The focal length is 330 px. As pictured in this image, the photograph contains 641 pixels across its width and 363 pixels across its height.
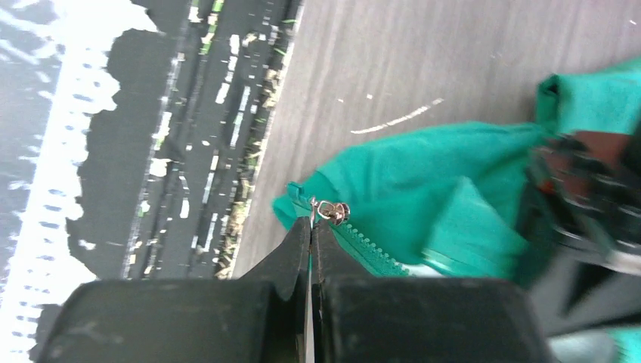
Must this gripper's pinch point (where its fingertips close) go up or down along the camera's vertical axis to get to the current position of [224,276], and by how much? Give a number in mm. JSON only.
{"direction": "down", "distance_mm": 49}

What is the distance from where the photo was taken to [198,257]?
236 millimetres

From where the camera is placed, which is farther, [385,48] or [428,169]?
[385,48]

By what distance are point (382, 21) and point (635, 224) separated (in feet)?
0.69

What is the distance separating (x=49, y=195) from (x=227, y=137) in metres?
0.12

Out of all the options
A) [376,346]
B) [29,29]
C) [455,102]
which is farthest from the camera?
[455,102]

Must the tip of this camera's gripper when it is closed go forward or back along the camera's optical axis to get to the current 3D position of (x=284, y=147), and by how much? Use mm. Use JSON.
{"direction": "forward", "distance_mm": 93}

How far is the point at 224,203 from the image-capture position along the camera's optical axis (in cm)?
23.7

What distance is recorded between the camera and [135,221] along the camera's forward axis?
8.87 inches

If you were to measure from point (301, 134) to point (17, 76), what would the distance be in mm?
187

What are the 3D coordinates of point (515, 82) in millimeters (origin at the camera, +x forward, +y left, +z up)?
(272, -167, 86)

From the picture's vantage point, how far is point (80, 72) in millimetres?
213

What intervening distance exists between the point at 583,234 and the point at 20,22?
0.32 m

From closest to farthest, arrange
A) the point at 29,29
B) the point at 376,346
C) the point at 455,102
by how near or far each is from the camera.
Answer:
the point at 376,346 → the point at 29,29 → the point at 455,102

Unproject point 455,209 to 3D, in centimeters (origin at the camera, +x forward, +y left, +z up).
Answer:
(15.8, -6.7, -1.1)

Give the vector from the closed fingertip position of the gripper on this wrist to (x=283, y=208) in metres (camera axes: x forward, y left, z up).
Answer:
(0.084, 0.020, 0.002)

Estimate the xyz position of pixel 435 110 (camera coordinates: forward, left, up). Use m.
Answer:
(0.261, -0.096, 0.060)

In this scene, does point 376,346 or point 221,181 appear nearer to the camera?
point 376,346

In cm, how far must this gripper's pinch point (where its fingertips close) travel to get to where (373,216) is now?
7.1

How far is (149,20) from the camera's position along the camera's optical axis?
21.9 cm

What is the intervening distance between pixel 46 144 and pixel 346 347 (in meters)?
0.26

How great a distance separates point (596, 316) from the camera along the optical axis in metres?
0.14

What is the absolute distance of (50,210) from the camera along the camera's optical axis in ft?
0.70

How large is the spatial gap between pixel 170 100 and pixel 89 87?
5.1 cm

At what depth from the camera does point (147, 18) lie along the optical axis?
0.22 metres

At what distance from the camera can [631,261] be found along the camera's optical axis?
9.4 centimetres

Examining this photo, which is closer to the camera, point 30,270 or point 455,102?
point 30,270
